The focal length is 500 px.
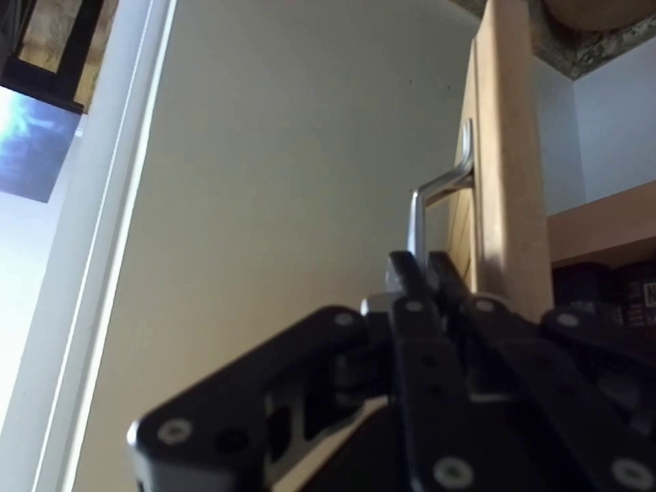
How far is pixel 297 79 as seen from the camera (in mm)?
512

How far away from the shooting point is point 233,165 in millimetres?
444

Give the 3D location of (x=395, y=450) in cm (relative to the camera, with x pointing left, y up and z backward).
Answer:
(-1.1, -3.4, -8.4)

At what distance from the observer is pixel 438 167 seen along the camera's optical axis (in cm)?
59.4

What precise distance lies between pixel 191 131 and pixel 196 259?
0.112 metres

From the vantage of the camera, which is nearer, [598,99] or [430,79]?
[430,79]

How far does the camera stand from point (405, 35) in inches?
24.83

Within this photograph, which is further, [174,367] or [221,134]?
[221,134]

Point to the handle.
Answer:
(418, 219)

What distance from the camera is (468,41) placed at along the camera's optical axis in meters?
0.707

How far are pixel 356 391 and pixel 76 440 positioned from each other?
311 mm

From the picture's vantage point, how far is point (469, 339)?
0.413ft

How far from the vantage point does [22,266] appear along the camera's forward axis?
1.867 metres

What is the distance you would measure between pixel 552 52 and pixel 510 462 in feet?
2.774

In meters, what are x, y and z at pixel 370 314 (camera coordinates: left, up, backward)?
(-0.011, -0.018, -0.133)

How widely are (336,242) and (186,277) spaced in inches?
5.95

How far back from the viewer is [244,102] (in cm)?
46.8

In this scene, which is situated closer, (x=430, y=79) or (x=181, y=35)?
(x=181, y=35)
